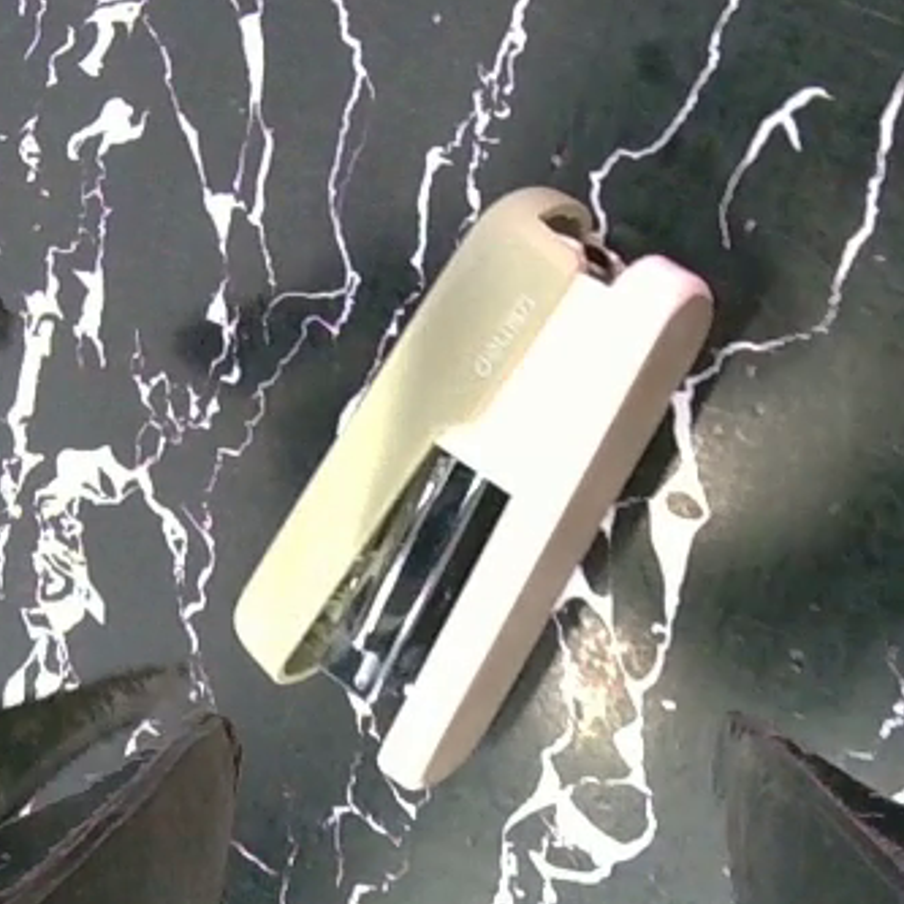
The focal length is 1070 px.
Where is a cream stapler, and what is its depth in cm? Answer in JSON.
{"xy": [416, 568], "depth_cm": 19.1}
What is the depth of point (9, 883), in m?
0.087
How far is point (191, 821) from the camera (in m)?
0.124
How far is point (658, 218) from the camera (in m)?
0.185
